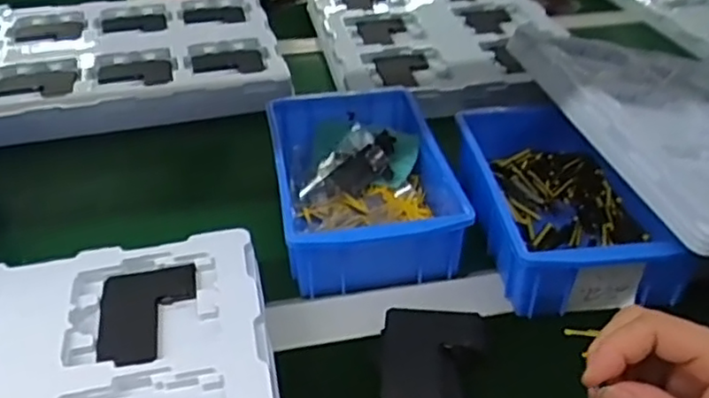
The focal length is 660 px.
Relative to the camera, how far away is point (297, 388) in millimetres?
411

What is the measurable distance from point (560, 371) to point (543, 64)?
30.4cm

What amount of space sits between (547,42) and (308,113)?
0.248m

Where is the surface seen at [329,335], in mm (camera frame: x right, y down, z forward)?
(-17, 93, 448)

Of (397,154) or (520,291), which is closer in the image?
(520,291)

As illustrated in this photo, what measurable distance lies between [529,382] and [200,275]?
22.9 cm

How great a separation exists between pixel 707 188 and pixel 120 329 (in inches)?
19.33

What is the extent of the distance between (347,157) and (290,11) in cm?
55.3

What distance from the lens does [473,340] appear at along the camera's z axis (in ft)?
1.372

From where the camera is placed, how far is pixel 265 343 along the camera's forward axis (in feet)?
1.328

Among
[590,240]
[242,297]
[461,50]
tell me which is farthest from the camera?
[461,50]

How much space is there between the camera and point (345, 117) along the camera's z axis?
60.5 cm

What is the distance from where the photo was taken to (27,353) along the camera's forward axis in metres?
0.393

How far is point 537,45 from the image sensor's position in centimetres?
63.1

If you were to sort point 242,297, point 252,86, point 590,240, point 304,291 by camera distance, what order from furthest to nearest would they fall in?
point 252,86, point 590,240, point 304,291, point 242,297

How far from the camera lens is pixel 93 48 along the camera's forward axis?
0.783 m

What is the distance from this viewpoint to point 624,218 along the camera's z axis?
21.34 inches

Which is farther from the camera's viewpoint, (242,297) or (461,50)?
(461,50)

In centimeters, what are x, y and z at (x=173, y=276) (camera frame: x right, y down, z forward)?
(-12.4, 5.3, 45.4)

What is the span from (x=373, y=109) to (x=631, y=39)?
2.048 ft

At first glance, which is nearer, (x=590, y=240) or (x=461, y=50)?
(x=590, y=240)

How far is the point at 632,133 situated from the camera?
1.628 ft

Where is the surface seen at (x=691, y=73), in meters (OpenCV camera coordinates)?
(0.402, -0.149, 0.775)
